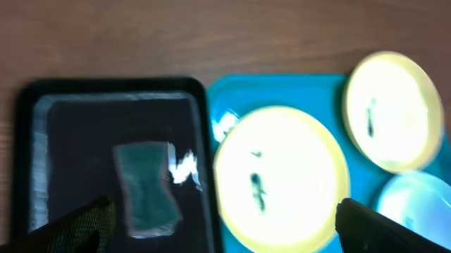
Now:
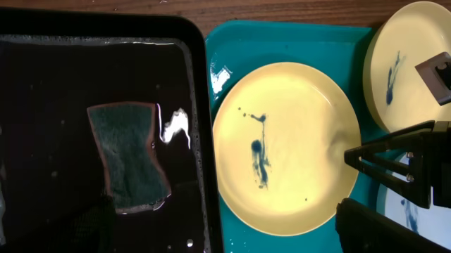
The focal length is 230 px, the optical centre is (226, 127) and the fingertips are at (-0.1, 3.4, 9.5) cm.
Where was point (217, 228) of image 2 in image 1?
[219, 246]
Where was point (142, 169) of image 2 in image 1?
[157, 197]
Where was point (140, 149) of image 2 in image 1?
[156, 180]
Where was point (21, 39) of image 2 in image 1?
[72, 99]
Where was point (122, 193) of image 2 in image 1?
[141, 217]
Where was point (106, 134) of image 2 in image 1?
[130, 167]
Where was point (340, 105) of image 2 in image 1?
[325, 140]
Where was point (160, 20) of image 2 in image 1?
[174, 80]
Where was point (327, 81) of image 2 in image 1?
[311, 121]
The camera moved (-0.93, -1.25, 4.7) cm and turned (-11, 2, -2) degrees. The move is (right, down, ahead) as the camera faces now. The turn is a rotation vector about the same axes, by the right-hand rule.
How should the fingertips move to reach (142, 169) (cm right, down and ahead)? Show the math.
Same point in image 1: (157, 197)
Lens distortion: small
Without the rotation = (157, 197) rotated by (11, -2, 2) degrees = (149, 149)
Parallax in y = 149 - 169 = -20 px
Pixels from centre = 149 - 127 = 22 px
Depth = (focal length * move down - pixels from centre * move ahead) / parallax = (230 * (-1.25) - 22 * 4.7) / (-20) = (-287.5 - 103.4) / (-20) = -390.9 / (-20) = 19.5 cm
Right of the camera = (x - centre x) * depth / focal length = (142 - 226) * 19.5 / 230 = -7.1 cm
Down from the camera = (y - centre y) * depth / focal length = (169 - 127) * 19.5 / 230 = 3.6 cm
From the fingertips = (right, down, depth) - fingertips = (-7.1, 3.6, 19.5) - (-0.1, 3.4, 9.5) = (-7.0, 0.2, 10.0) cm
Would closing now pinch that exact spot? no
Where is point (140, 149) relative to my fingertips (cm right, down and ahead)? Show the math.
Same point in image 1: (156, 180)
Lens distortion: small
Without the rotation = (156, 180) rotated by (11, -2, 2) degrees = (148, 133)
Parallax in y = 133 - 149 = -16 px
Pixels from centre = 133 - 127 = 6 px
Depth = (focal length * move down - pixels from centre * move ahead) / parallax = (230 * (-1.25) - 6 * 4.7) / (-16) = (-287.5 - 28.2) / (-16) = -315.7 / (-16) = 19.7 cm
Right of the camera = (x - centre x) * depth / focal length = (140 - 226) * 19.7 / 230 = -7.4 cm
Down from the camera = (y - centre y) * depth / focal length = (149 - 127) * 19.7 / 230 = 1.9 cm
From the fingertips = (right, down, depth) - fingertips = (-7.4, 1.9, 19.7) - (-0.1, 3.4, 9.5) = (-7.3, -1.5, 10.2) cm
Would closing now pinch that exact spot? no
